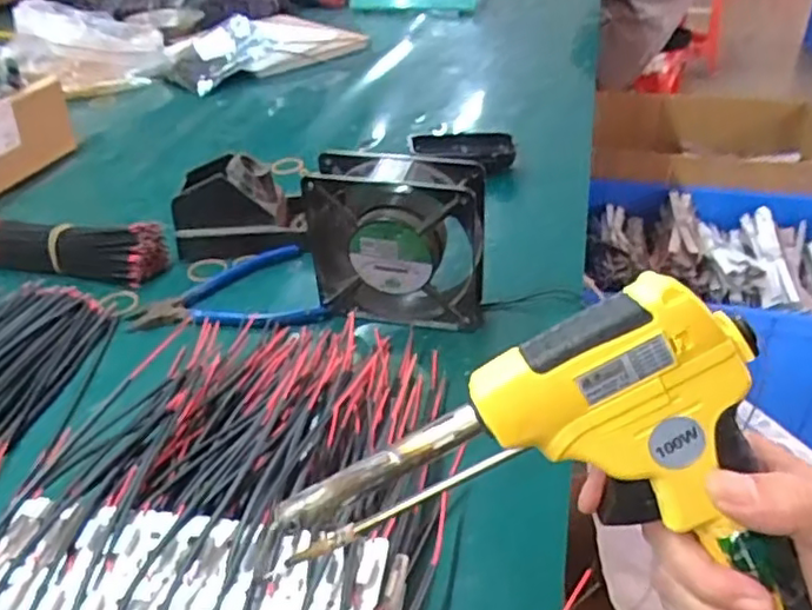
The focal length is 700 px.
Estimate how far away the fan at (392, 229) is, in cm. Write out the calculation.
Edge pixels: (306, 240), (484, 240)
True span: about 12.7 cm
Span in pixels = 484 - 306 = 178 px
Distance from the camera = focal length * true span / span in pixels = 700 * 12.7 / 178 = 49.9 cm
